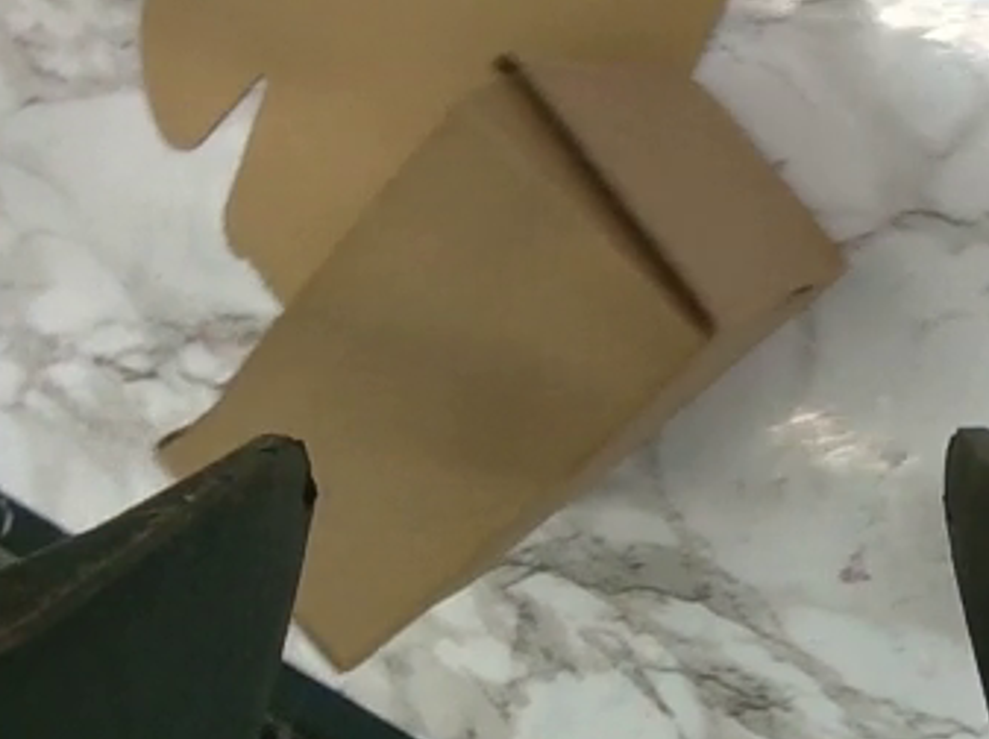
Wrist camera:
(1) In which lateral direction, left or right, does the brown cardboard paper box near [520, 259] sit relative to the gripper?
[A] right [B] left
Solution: [B] left
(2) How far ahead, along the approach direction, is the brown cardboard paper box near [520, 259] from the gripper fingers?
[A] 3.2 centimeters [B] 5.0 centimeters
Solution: [B] 5.0 centimeters
